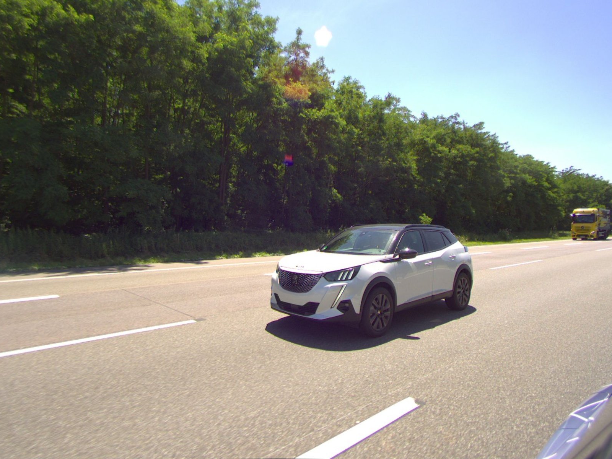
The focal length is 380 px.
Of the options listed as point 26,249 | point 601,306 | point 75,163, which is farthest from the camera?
point 75,163

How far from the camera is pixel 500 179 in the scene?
4802 centimetres

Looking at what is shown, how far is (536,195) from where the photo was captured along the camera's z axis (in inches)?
2299

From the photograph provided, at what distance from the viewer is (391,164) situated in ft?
116

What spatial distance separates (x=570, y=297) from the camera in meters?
8.42

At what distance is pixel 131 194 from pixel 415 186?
1130 inches

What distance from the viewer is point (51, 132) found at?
17744 mm

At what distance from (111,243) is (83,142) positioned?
4.95m

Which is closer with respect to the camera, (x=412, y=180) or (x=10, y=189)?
(x=10, y=189)

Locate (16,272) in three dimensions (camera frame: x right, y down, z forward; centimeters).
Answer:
(-960, 137, 1195)

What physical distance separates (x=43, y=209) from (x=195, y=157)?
8338 mm

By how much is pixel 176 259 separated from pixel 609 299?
1434cm

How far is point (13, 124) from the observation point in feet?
49.8

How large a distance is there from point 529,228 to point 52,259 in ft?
200

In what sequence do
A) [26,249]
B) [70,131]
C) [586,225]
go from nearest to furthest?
1. [26,249]
2. [70,131]
3. [586,225]

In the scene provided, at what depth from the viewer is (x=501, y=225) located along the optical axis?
5533 cm

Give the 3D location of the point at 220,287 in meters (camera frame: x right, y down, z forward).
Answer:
(-2.09, 1.35, 9.16)

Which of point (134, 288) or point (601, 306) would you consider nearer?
point (601, 306)

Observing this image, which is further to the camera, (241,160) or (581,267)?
(241,160)

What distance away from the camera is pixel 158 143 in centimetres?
2334

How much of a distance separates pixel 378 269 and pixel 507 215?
57.8 m

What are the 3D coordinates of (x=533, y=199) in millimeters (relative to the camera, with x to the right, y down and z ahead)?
(33736, -4320, 59381)

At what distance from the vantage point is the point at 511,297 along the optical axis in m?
8.29
